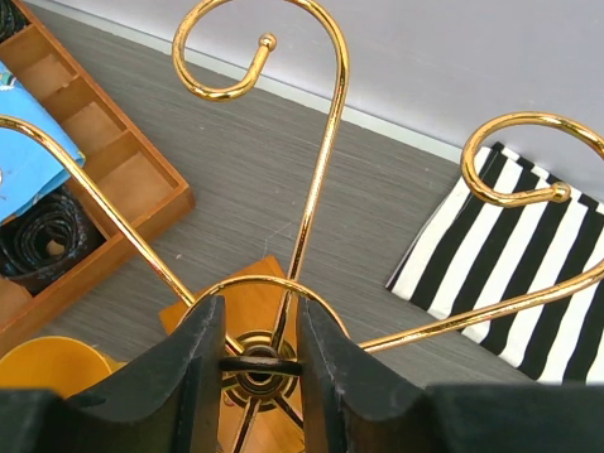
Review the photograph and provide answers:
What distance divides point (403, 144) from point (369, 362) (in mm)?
472

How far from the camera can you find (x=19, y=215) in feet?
1.33

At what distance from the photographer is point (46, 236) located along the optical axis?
0.45m

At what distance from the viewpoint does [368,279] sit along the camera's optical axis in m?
0.49

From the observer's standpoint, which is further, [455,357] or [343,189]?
[343,189]

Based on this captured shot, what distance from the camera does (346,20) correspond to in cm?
46.6

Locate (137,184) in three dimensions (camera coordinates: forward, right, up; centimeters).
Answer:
(49.8, -16.8, 4.3)

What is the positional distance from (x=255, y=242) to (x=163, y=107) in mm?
186

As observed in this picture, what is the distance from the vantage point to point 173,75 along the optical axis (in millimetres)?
554

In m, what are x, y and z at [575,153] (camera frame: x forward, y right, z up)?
(0.509, 0.269, 0.072)

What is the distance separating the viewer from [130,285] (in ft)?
1.54

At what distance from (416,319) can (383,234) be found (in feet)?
0.30

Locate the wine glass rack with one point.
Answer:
(341,77)

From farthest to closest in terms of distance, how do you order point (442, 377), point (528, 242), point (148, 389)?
point (528, 242) → point (442, 377) → point (148, 389)

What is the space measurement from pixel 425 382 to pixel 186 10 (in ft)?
1.47

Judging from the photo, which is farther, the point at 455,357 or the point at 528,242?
the point at 528,242

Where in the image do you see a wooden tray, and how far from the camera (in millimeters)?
(142, 182), 500 millimeters

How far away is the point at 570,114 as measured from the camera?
0.47 meters

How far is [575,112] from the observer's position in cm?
46.2
